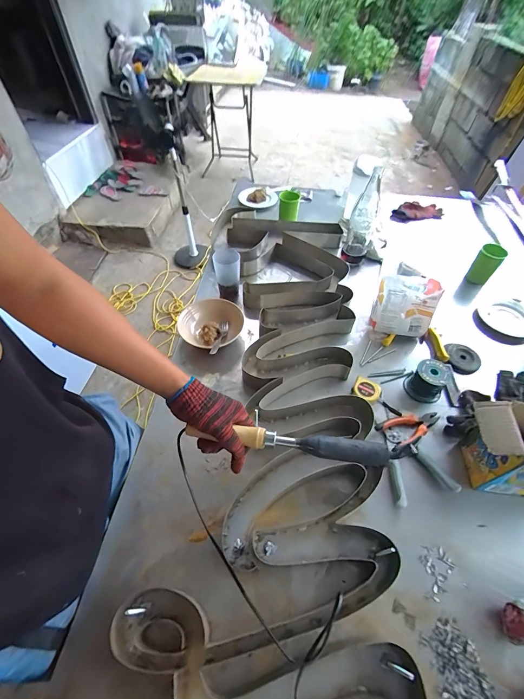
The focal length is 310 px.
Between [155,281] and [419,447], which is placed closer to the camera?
[419,447]

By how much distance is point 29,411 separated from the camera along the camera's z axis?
275 mm

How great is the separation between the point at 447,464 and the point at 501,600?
0.220 metres

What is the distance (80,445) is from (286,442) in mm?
267

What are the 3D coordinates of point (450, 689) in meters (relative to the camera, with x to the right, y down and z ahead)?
(0.264, 0.475, 0.436)

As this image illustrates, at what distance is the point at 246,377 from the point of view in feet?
2.382

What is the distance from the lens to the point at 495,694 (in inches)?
17.06

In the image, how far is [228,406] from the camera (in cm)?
46.4

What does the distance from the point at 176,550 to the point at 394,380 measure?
0.586 metres

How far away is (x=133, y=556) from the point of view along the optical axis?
533mm

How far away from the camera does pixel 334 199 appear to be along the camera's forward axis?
4.181 feet

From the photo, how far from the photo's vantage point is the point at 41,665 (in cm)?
42.6

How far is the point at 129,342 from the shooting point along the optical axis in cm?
43.0

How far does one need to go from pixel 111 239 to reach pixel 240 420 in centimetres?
224.7

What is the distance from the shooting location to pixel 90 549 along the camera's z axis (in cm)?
43.9

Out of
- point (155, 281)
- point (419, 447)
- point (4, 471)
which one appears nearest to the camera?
point (4, 471)

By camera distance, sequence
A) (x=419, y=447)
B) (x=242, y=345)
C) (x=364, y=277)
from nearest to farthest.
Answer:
(x=419, y=447), (x=242, y=345), (x=364, y=277)

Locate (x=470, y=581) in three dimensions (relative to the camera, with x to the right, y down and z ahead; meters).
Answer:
(0.342, 0.381, 0.511)

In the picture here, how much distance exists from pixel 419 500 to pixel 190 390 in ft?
1.556

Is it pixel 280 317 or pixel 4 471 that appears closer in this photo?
pixel 4 471

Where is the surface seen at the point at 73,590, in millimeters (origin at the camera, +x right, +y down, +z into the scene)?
(-256, 327, 423)

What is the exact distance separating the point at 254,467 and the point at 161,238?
217.9cm

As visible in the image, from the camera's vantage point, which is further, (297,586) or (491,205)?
(491,205)
